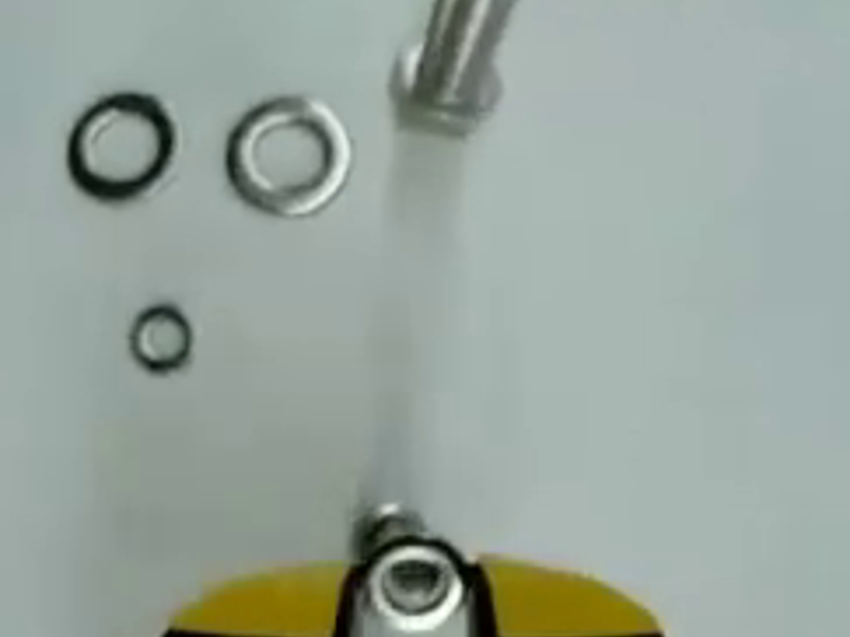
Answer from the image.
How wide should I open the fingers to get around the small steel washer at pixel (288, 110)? About 36 millimeters.
